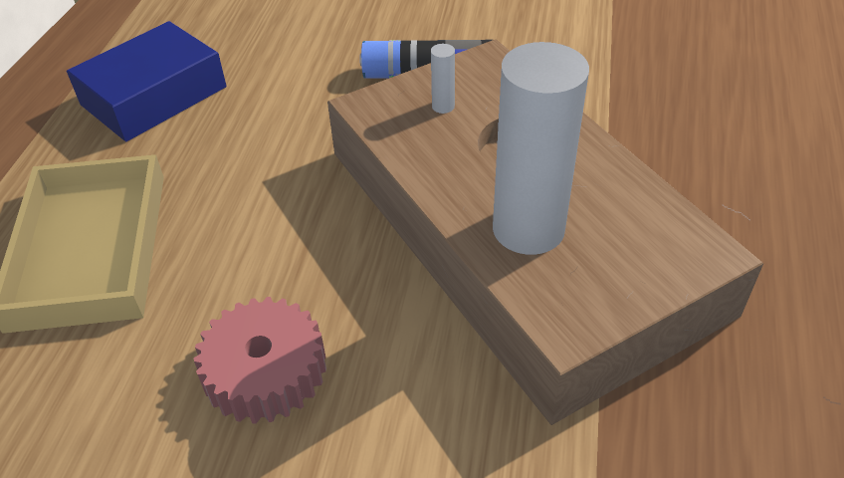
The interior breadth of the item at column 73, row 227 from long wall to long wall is 0.05 meters.
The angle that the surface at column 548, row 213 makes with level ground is 90°.
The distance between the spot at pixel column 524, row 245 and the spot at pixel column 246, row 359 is 0.10 meters.
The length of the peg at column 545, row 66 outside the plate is 0.07 meters.
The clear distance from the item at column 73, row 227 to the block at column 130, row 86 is 0.03 meters.
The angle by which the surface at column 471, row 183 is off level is 0°.
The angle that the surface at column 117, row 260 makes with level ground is 0°.
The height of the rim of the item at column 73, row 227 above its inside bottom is 0.01 meters.
